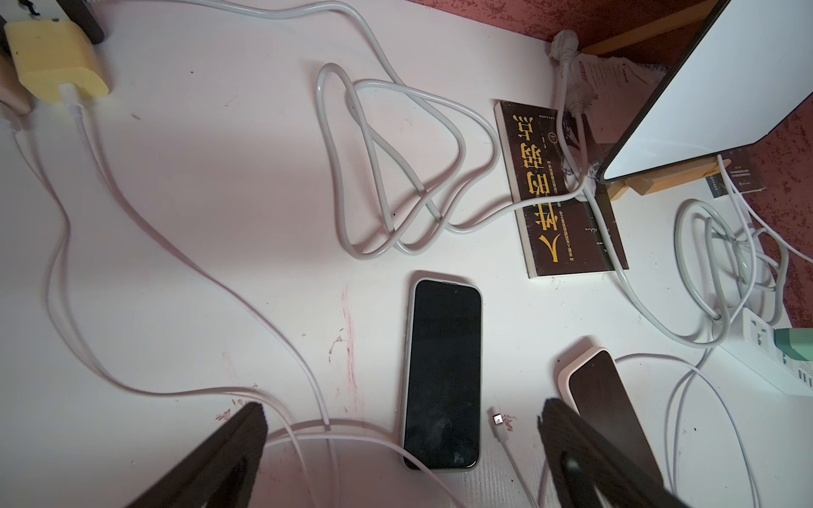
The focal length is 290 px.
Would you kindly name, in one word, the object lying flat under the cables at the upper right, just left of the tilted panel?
Book
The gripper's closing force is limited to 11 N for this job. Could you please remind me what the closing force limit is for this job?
11 N
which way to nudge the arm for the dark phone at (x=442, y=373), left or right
Right
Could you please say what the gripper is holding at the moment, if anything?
Nothing, it appears empty.
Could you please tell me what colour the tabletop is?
The tabletop is white.
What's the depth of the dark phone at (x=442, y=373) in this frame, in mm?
252 millimetres
